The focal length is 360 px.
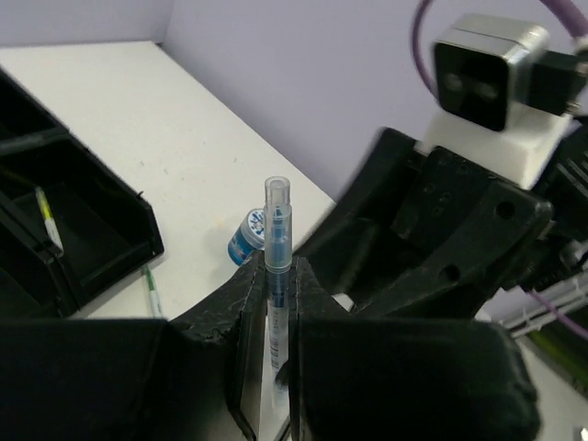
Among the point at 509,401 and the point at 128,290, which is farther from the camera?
the point at 128,290

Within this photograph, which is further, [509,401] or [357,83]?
[357,83]

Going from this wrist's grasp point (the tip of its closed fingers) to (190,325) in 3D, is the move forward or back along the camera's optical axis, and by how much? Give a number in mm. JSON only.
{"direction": "back", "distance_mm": 74}

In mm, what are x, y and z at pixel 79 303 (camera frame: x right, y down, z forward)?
(-214, 80, 357)

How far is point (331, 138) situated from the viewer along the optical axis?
756 millimetres

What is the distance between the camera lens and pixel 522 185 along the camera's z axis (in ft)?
0.527

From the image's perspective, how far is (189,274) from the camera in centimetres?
48.4

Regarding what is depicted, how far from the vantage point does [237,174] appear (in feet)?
2.182

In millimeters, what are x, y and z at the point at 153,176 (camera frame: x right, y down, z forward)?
(-218, -73, 560)

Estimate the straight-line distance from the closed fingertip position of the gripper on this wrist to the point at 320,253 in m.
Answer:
0.033

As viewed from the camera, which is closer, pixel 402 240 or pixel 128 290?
pixel 402 240

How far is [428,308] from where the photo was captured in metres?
0.151

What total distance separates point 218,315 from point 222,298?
1.2 centimetres

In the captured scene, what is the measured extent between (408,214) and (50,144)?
16.41 inches

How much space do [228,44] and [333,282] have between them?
72.8 centimetres

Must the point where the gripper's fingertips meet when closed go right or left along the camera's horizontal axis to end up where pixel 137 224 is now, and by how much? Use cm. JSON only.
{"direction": "left", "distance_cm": 18.5}

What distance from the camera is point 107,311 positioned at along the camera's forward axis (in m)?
0.401

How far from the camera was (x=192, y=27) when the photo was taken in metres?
0.791

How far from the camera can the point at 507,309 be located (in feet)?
2.448

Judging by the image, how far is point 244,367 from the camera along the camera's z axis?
0.282ft

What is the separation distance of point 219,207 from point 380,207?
1.431 ft

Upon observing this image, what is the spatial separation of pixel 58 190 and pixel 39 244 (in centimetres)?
15.8

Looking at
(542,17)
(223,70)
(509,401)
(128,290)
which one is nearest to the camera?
(509,401)

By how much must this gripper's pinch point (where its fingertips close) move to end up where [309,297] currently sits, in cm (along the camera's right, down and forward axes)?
(1.0, 0.3, -5.3)

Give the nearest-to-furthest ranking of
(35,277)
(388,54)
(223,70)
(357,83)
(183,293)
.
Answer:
1. (35,277)
2. (183,293)
3. (388,54)
4. (357,83)
5. (223,70)

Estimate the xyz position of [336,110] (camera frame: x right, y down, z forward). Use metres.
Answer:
(0.086, -0.228, 0.726)

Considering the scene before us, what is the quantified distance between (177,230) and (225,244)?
0.073 metres
